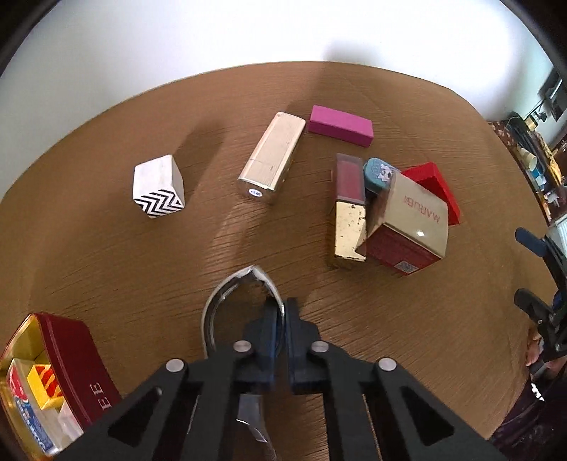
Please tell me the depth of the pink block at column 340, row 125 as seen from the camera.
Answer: It's roughly 16.5 cm from the lens.
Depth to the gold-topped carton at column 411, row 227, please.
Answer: It's roughly 10.1 cm from the lens.
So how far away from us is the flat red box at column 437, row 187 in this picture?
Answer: Around 10.8 cm.
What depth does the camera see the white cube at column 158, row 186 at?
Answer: It's about 11.2 cm away.
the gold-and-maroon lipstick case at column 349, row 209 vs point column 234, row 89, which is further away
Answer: My answer is point column 234, row 89.
